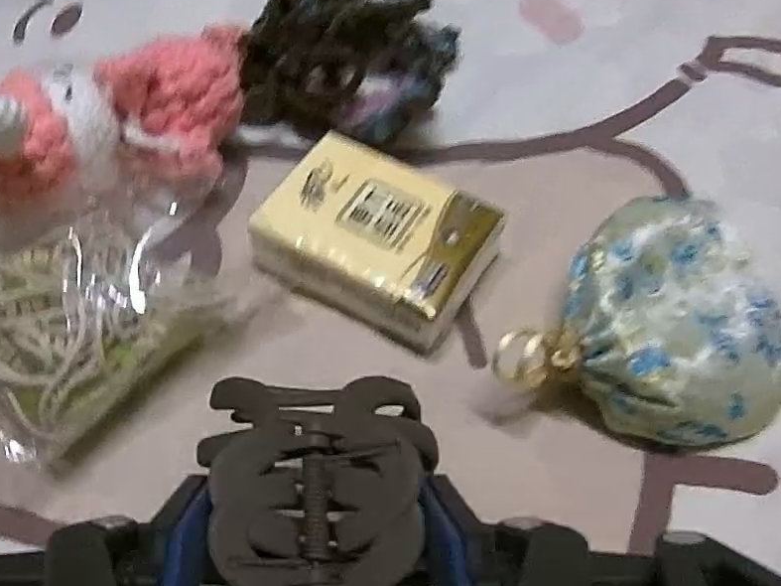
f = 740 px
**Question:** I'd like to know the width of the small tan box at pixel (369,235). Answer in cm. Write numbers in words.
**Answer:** seven centimetres

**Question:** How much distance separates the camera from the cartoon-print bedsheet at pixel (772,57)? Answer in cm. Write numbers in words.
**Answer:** thirty-two centimetres

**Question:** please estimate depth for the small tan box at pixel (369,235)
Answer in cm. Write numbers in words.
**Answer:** twenty-four centimetres

